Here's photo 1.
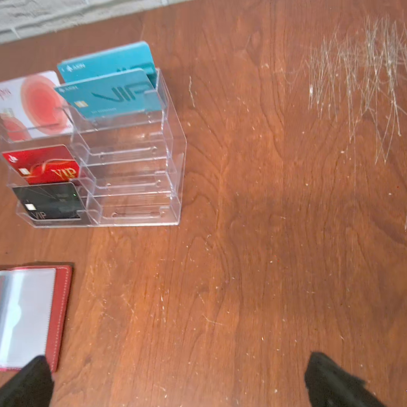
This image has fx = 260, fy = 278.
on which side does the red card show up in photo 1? Left.
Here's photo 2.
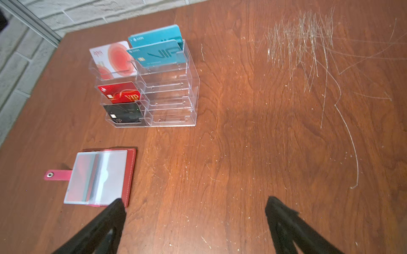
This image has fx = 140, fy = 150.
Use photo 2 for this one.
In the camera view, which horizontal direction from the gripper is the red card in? Left.
